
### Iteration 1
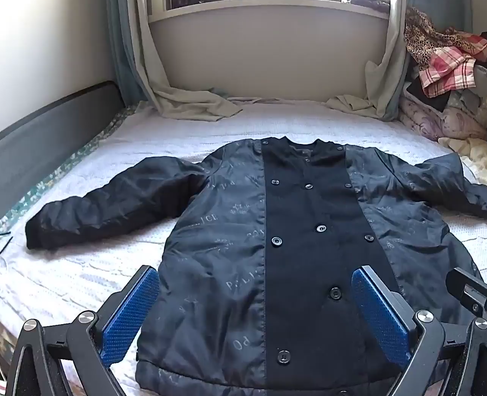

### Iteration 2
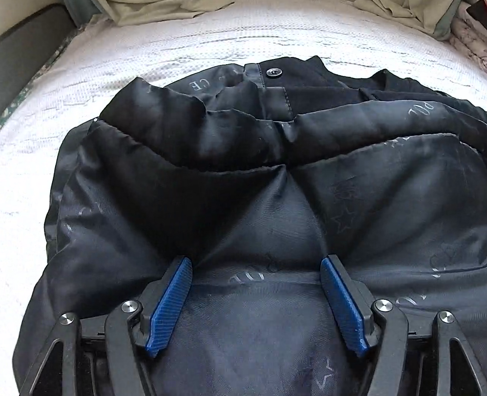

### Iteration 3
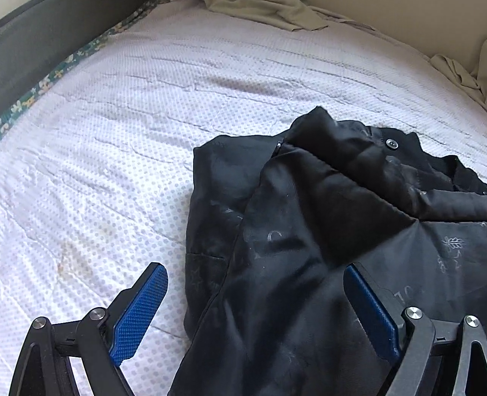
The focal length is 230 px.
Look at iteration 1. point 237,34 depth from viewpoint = 908 mm.
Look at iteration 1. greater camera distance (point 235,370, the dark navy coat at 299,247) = The dark navy coat at 299,247.
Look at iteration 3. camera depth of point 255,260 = 107 mm.
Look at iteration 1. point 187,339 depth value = 206 mm.
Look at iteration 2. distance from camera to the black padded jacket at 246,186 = 118 mm.
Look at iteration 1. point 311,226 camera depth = 358 mm.
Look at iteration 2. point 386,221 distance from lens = 106 mm.
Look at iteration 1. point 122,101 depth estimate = 1090 mm.
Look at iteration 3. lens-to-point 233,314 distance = 98 mm.
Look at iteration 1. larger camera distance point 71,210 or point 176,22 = Point 176,22.
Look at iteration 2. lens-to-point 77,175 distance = 111 mm.
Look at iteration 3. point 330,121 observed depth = 125 mm.
